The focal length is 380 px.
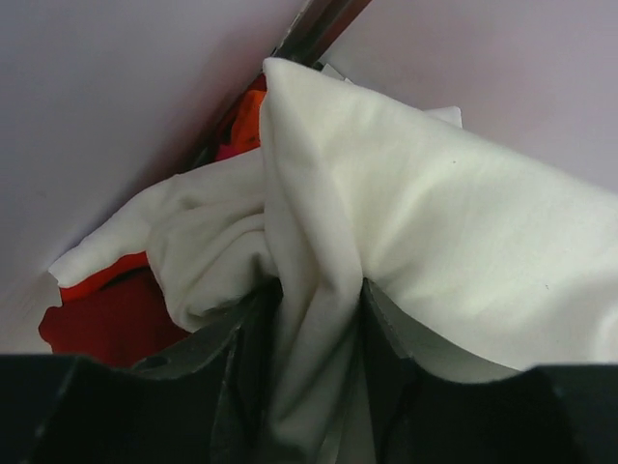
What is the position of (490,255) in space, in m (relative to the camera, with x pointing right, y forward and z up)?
(0.068, 0.147, -0.009)

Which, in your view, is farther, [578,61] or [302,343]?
[578,61]

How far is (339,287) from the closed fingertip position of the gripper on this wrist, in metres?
0.034

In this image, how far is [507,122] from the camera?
0.295 m

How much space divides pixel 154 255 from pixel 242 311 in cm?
5.9

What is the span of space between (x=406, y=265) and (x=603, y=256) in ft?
0.329

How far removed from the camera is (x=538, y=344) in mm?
157

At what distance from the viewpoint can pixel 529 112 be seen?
27.6 centimetres

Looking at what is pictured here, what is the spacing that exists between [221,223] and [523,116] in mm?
252

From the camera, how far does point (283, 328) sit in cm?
12.5

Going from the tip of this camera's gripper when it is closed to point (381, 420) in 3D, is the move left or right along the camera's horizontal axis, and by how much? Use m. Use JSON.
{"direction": "right", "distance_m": 0.017}

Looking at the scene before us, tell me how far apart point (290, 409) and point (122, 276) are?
92 millimetres

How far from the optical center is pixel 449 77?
11.12 inches

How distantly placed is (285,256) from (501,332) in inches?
3.76

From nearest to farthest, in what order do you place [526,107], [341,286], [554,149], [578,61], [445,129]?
[341,286] → [445,129] → [578,61] → [526,107] → [554,149]

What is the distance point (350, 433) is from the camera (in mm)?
120

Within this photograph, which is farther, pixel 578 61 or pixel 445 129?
pixel 578 61

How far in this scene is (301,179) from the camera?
117mm

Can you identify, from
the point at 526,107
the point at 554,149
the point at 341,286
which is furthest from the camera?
the point at 554,149

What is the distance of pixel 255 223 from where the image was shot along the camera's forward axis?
133 mm

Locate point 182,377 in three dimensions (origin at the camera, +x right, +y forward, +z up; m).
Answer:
(-0.018, 0.053, -0.020)

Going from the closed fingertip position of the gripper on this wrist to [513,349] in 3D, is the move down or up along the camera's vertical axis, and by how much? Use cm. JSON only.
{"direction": "down", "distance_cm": 2.9}

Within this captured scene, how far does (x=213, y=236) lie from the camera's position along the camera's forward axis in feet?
0.457

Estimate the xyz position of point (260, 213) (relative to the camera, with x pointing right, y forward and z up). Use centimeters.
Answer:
(-2.0, 14.2, 0.8)

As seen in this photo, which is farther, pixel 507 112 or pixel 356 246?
pixel 507 112

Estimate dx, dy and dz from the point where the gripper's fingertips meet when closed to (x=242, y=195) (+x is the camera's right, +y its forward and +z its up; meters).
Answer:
(-0.027, 0.001, 0.034)

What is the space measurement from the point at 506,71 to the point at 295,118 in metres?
0.206
